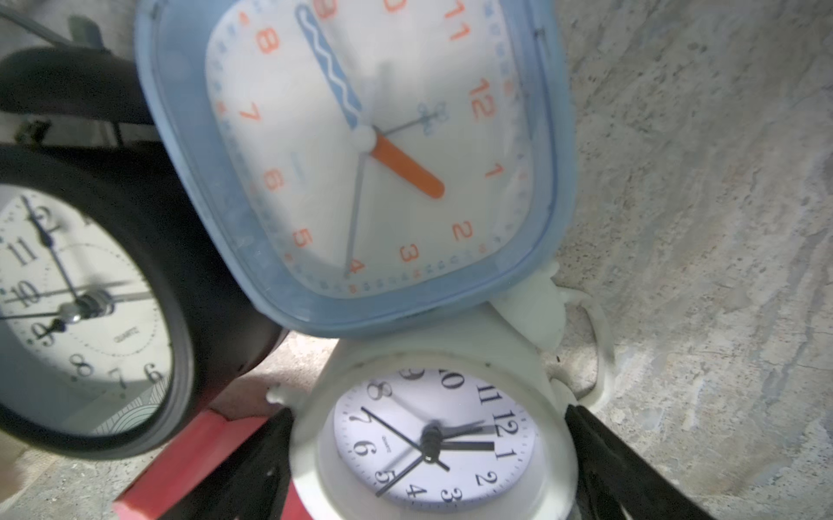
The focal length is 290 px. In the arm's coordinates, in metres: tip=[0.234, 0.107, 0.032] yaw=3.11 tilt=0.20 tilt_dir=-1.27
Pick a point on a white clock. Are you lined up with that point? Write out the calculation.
White clock: pixel (432, 432)
Spot straight below the gripper: (426, 423)
Offset right in the image ≈ 0.002 m
Offset up in the image ≈ 0.004 m
Image right, in the arm's axes = (cos(yaw), sin(yaw)) = (cos(3.11), sin(3.11)) = (-1.000, 0.032)
Image up, in the arm's axes = (-sin(yaw), cos(yaw)) = (-0.032, -1.000)
Move = offset right · image right + offset up · image up = 0.002 · (-1.000, 0.032) + 0.004 · (-0.032, -1.000) = (-0.002, -0.004) m
New position = tip + move = (0.234, 0.107) + (-0.002, -0.004) = (0.232, 0.103) m
Length of the move = √((-0.002)² + (-0.004)²) = 0.004 m
Lined up (within 0.02 m)? 0.004 < 0.02, so yes
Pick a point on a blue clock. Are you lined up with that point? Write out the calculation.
Blue clock: pixel (365, 131)
Spot straight below the gripper: (426, 423)
Offset right in the image ≈ -0.018 m
Offset up in the image ≈ 0.083 m
Image right, in the arm's axes = (cos(yaw), sin(yaw)) = (cos(3.11), sin(3.11)) = (-1.000, 0.032)
Image up, in the arm's axes = (-sin(yaw), cos(yaw)) = (-0.032, -1.000)
Move = offset right · image right + offset up · image up = -0.018 · (-1.000, 0.032) + 0.083 · (-0.032, -1.000) = (0.015, -0.084) m
New position = tip + move = (0.234, 0.107) + (0.015, -0.084) = (0.249, 0.023) m
Length of the move = √(0.015² + (-0.084)²) = 0.085 m
Lined up (within 0.02 m)? 0.085 ≥ 0.02, so no
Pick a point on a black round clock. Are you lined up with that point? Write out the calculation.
Black round clock: pixel (131, 326)
Spot straight below the gripper: (426, 423)
Offset right in the image ≈ -0.082 m
Offset up in the image ≈ 0.034 m
Image right, in the arm's axes = (cos(yaw), sin(yaw)) = (cos(3.11), sin(3.11)) = (-1.000, 0.032)
Image up, in the arm's axes = (-sin(yaw), cos(yaw)) = (-0.032, -1.000)
Move = offset right · image right + offset up · image up = -0.082 · (-1.000, 0.032) + 0.034 · (-0.032, -1.000) = (0.081, -0.037) m
New position = tip + move = (0.234, 0.107) + (0.081, -0.037) = (0.315, 0.070) m
Length of the move = √(0.081² + (-0.037)²) = 0.089 m
Lined up (within 0.02 m)? 0.089 ≥ 0.02, so no
